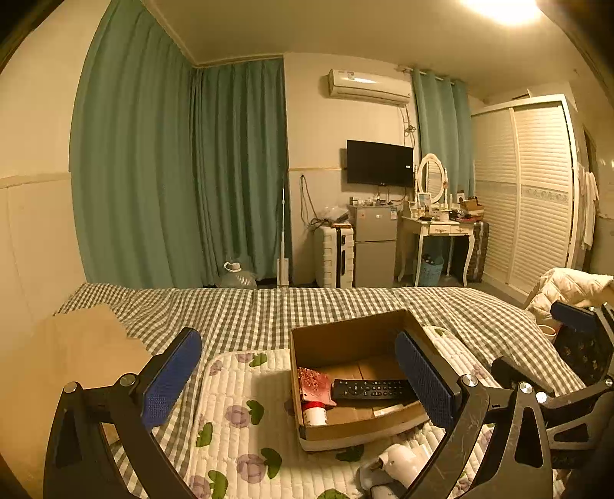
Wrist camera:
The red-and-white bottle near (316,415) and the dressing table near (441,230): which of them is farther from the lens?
the dressing table
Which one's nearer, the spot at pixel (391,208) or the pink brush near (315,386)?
the pink brush near (315,386)
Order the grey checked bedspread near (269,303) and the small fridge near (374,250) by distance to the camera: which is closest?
the grey checked bedspread
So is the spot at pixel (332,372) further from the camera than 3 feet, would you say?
no
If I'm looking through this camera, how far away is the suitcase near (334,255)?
6.4 feet
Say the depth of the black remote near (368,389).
1.1 feet
